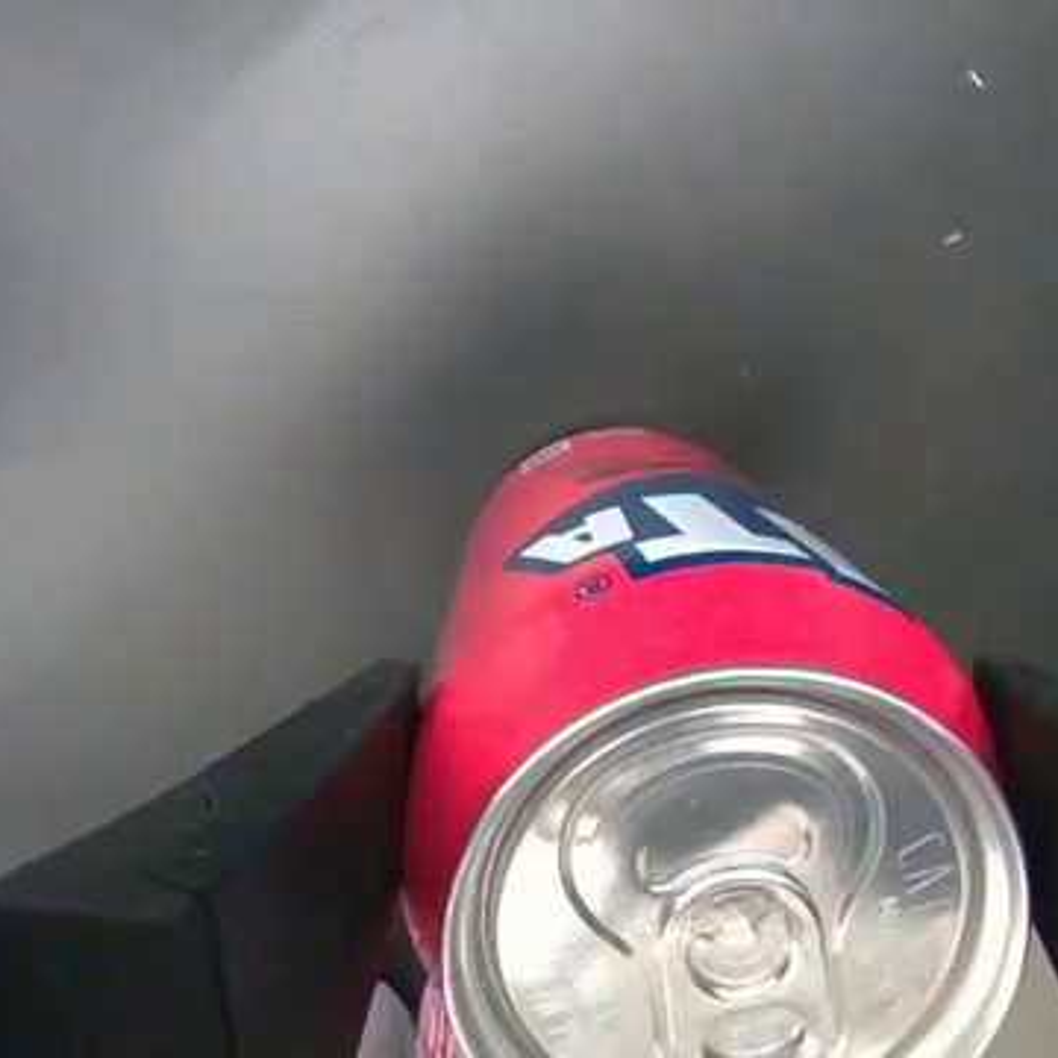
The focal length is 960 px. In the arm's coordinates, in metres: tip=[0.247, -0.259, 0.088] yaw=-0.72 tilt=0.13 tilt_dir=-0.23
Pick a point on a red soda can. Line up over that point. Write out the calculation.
Red soda can: pixel (686, 615)
Where the gripper would land: (692, 705)
Gap right in the image ≈ -0.005 m
Gap up in the image ≈ 0.019 m
Image right, in the arm's axes = (cos(yaw), sin(yaw)) = (cos(-0.72), sin(-0.72)) = (0.752, -0.659)
Image up, in the arm's axes = (-sin(yaw), cos(yaw)) = (0.659, 0.752)
Move = gap right * image right + gap up * image up = -0.005 * (0.752, -0.659) + 0.019 * (0.659, 0.752) = (0.009, 0.018) m
Goal = tip + move = (0.247, -0.259) + (0.009, 0.018) = (0.256, -0.241) m
Distance to move = sqrt(0.009^2 + 0.018^2) = 0.02012 m
Lined up before moving (within 0.02 m)? 0.02012 >= 0.02, so no
